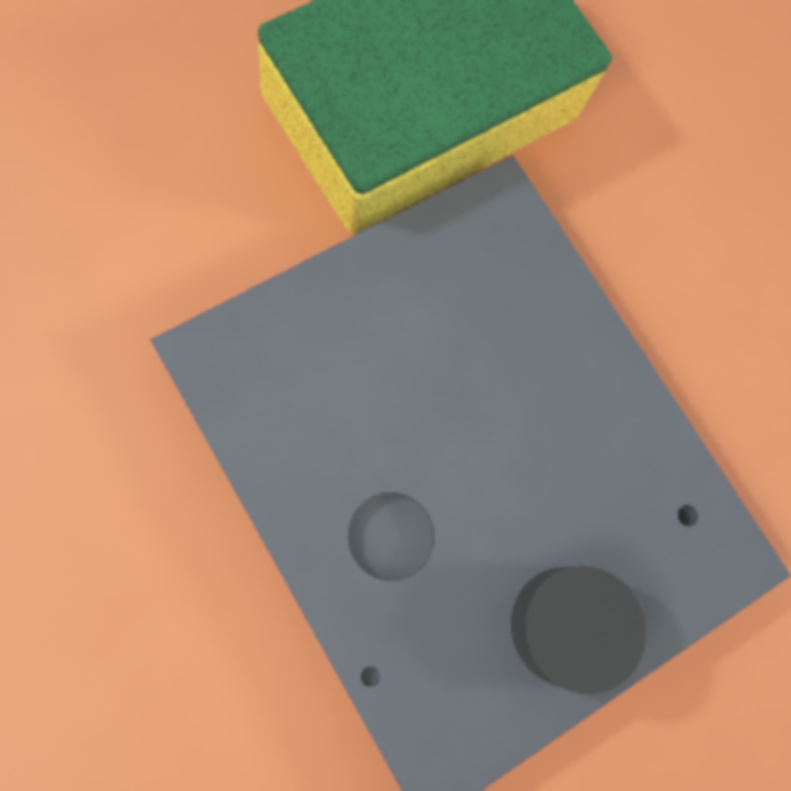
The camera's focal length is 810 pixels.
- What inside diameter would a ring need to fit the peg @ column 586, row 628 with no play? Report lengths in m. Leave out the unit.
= 0.036
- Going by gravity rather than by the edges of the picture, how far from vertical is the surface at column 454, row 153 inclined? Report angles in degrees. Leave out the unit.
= 1
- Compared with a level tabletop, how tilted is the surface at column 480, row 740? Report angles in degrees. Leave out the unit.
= 0
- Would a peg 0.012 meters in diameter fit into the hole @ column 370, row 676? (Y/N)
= N
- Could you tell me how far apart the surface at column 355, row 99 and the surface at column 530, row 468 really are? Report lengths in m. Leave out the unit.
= 0.131
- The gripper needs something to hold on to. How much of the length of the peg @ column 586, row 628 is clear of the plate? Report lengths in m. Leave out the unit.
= 0.017
